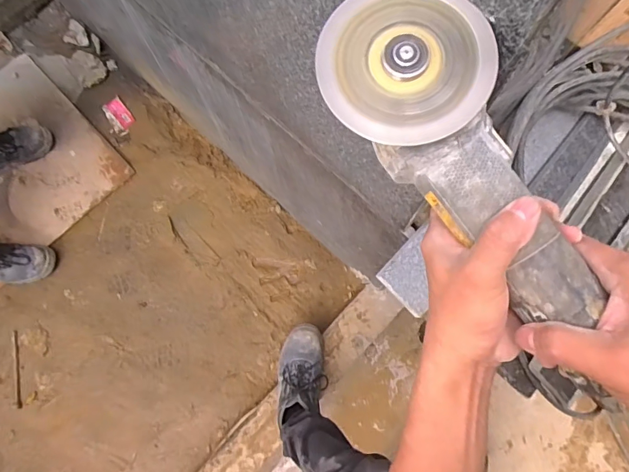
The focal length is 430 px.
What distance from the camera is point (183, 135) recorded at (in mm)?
1417

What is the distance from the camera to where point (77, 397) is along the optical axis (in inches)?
47.18

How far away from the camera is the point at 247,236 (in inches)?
52.02

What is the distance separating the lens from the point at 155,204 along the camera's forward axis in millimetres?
1350

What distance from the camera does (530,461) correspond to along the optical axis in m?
1.14

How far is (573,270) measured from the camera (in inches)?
10.09

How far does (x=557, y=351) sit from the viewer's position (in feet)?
0.80

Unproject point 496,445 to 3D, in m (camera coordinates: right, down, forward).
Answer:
(0.490, 0.565, 1.151)

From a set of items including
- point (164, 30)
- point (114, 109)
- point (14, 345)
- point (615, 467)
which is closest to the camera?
point (164, 30)

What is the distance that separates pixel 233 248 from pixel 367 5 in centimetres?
109.7

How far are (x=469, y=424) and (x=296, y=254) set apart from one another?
103.6cm

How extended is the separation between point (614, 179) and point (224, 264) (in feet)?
3.25

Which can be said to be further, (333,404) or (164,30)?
(333,404)

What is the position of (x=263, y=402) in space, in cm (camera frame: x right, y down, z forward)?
(-13.6, 44.7, 114.8)

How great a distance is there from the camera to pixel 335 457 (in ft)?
2.48

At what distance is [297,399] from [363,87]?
87.2cm

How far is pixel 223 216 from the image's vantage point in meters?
1.34

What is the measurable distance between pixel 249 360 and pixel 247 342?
0.162 ft

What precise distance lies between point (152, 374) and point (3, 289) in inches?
21.56

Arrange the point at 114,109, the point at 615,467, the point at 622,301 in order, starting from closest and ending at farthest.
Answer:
the point at 622,301 → the point at 615,467 → the point at 114,109

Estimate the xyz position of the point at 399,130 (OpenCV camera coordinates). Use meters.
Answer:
(0.052, -0.064, 0.259)

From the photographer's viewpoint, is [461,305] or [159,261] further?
[159,261]

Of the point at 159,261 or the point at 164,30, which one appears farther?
the point at 159,261
